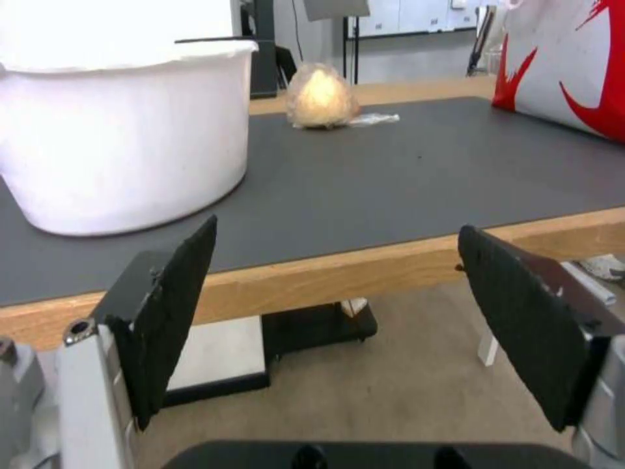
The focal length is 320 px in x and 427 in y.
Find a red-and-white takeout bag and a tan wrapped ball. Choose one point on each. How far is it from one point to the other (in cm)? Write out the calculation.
Red-and-white takeout bag: pixel (573, 65), depth ≈ 35.9 cm
Tan wrapped ball: pixel (320, 98), depth ≈ 43.4 cm
Difference in the image plane ≈ 28.9 cm
Depth difference = 43.4 − 35.9 = 7.5 cm
Total distance = √(difference in the image plane² + depth difference²) = √(28.9² + 7.5²) = 29.9 cm
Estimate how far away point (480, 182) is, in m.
0.30
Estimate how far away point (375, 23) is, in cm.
271.6
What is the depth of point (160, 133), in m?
0.23
